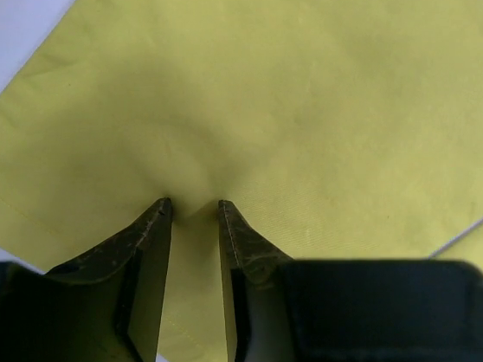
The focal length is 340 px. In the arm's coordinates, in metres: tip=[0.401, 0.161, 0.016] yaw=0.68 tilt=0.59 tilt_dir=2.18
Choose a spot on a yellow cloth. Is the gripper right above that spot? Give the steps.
Yellow cloth: pixel (312, 93)
Going straight down, the gripper lands at: (195, 206)
Offset right in the image ≈ 0.048 m
Offset up in the image ≈ 0.050 m
Image right, in the arm's axes = (cos(yaw), sin(yaw)) = (cos(0.68), sin(0.68)) = (0.778, 0.629)
Image up, in the arm's axes = (-sin(yaw), cos(yaw)) = (-0.629, 0.778)
Move = offset right × image right + offset up × image up = 0.048 × (0.778, 0.629) + 0.050 × (-0.629, 0.778) = (0.006, 0.069) m
Target = tip + move = (0.401, 0.161) + (0.006, 0.069) = (0.407, 0.230) m
Distance to move = √(0.006² + 0.069²) = 0.069 m
Lined up (within 0.02 m)? 0.069 ≥ 0.02, so no
